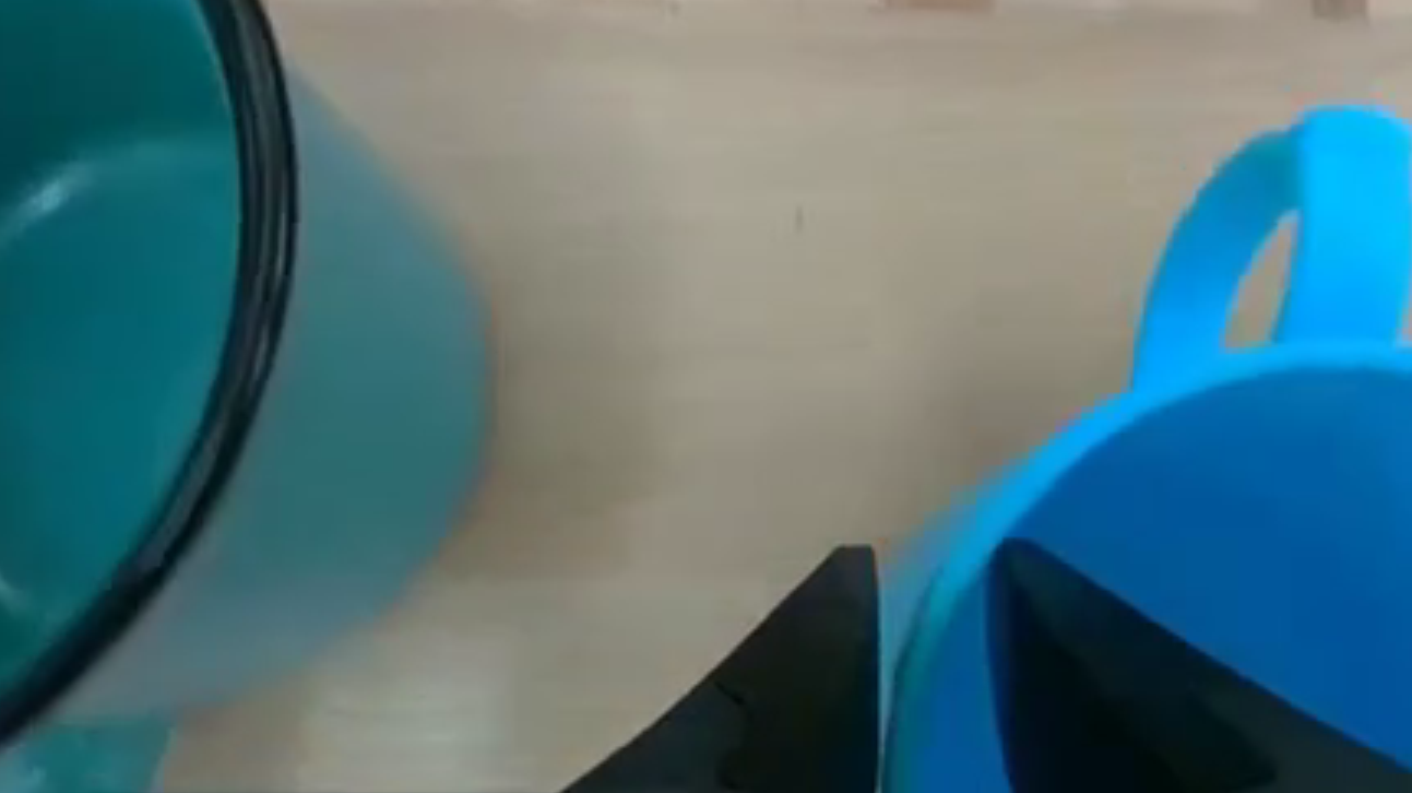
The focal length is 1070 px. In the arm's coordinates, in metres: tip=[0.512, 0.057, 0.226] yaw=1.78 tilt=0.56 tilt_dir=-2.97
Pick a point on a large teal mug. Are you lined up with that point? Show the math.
Large teal mug: pixel (132, 322)
Spot straight below the gripper: (873, 612)
Gap right in the image ≈ -0.137 m
Gap up in the image ≈ 0.052 m
Image right, in the arm's axes = (cos(yaw), sin(yaw)) = (cos(1.78), sin(1.78)) = (-0.208, 0.978)
Image up, in the arm's axes = (-sin(yaw), cos(yaw)) = (-0.978, -0.208)
Move = gap right × image right + gap up × image up = -0.137 × (-0.208, 0.978) + 0.052 × (-0.978, -0.208) = (-0.022, -0.145) m
Goal = tip + move = (0.512, 0.057) + (-0.022, -0.145) = (0.490, -0.088) m
Distance to move = √((-0.022)² + (-0.145)²) = 0.147 m
Lined up (within 0.02 m)? 0.147 ≥ 0.02, so no
